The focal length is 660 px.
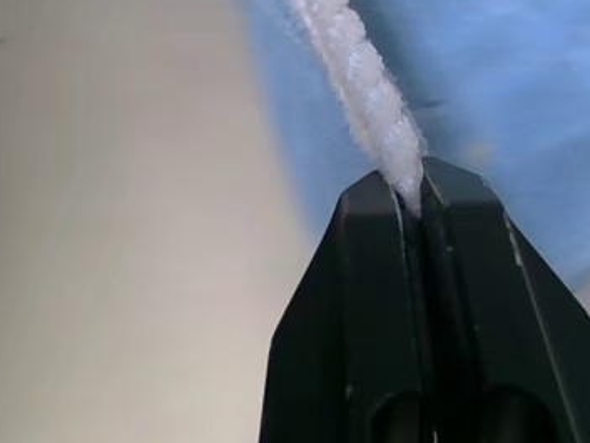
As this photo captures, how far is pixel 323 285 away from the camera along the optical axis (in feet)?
0.233

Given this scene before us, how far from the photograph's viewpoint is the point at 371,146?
0.093 m

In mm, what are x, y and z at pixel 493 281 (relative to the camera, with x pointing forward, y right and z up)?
(65, 20, -6)

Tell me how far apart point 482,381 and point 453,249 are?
0.015m

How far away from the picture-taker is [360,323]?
63 millimetres

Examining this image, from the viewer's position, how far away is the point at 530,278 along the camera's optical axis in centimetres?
6.9

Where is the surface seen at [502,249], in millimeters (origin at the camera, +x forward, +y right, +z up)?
(68, 22, -3)

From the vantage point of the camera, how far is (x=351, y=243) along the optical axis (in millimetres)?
71

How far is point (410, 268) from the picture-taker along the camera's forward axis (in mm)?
73

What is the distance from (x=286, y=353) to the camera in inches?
2.57

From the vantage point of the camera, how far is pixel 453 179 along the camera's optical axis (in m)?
0.082

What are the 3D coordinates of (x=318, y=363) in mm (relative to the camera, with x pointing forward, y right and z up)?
(64, 2, -13)

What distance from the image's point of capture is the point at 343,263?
2.73 inches
